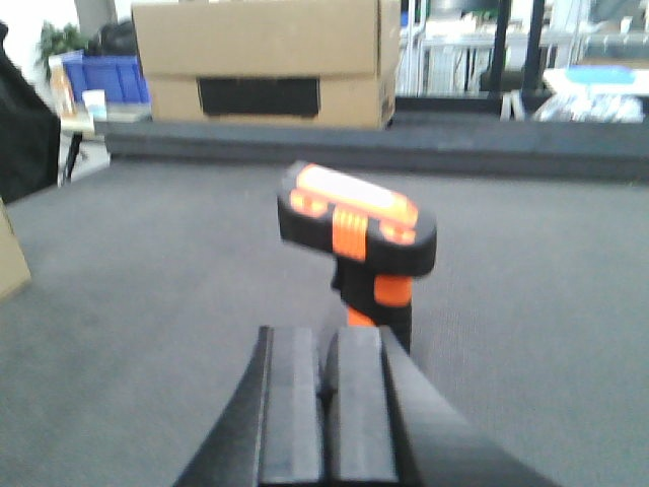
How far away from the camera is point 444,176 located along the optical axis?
0.890 metres

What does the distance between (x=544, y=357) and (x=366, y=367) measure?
39.7 cm

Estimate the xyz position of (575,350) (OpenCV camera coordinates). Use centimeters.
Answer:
(22.2, 11.0, 44.7)

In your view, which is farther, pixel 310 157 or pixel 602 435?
pixel 310 157

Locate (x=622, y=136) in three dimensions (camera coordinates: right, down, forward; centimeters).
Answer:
(47.3, -14.3, 80.4)

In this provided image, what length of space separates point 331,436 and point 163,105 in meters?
1.047

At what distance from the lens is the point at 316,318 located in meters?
0.507

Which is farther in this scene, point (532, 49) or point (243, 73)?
point (532, 49)

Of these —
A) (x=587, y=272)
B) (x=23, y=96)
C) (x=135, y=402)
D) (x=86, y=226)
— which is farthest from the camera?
(x=23, y=96)

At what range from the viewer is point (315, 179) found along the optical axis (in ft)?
1.068

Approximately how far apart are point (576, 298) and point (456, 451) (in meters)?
0.512

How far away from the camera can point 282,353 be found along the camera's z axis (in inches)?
3.98

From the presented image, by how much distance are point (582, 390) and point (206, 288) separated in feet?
1.249

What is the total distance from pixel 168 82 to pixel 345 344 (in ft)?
3.319

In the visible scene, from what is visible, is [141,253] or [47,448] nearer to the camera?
[47,448]

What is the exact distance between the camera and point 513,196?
79.1 centimetres

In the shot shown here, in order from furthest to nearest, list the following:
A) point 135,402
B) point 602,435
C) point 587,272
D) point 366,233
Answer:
1. point 587,272
2. point 135,402
3. point 602,435
4. point 366,233

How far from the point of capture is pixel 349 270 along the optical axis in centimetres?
33.4

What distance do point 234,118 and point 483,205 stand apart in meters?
0.521

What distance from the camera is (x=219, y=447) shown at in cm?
7.7

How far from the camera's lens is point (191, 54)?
0.972 metres

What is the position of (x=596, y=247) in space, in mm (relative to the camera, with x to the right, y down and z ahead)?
(337, 25, 626)

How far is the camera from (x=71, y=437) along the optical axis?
1.231ft
